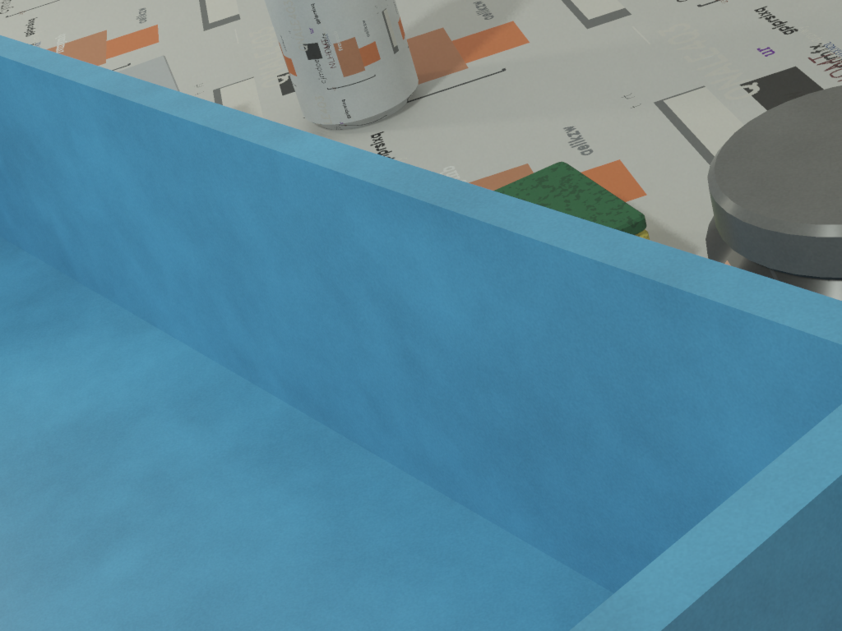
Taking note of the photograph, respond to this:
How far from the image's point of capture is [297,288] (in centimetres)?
47.0

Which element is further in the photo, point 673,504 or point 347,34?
point 347,34

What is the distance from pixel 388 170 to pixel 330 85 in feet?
1.099

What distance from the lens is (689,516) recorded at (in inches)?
13.92

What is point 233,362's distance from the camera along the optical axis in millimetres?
556

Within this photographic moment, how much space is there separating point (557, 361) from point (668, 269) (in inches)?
2.20

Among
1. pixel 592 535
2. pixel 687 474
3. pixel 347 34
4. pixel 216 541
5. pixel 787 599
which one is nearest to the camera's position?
pixel 787 599

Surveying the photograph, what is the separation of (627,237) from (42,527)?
0.873ft

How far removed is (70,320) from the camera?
2.087ft

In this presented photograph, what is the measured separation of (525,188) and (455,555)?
17.7 cm

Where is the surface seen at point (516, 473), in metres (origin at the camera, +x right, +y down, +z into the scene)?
(0.027, 0.045, 0.415)

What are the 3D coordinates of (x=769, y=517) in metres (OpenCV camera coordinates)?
(0.058, 0.033, 0.243)

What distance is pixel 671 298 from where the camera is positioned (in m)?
0.313

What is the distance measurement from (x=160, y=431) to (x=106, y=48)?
0.486 metres

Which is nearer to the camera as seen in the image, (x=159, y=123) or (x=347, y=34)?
(x=159, y=123)

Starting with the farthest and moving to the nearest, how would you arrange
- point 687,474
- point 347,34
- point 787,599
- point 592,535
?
point 347,34, point 592,535, point 687,474, point 787,599

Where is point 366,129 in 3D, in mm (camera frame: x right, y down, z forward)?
(-27, -93, 734)

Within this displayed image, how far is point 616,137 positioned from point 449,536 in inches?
10.38

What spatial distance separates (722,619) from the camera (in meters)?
0.237

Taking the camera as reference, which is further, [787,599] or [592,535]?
[592,535]

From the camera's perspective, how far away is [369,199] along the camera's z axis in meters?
0.398

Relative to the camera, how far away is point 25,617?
0.468 m

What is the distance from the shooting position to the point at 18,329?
2.109 feet
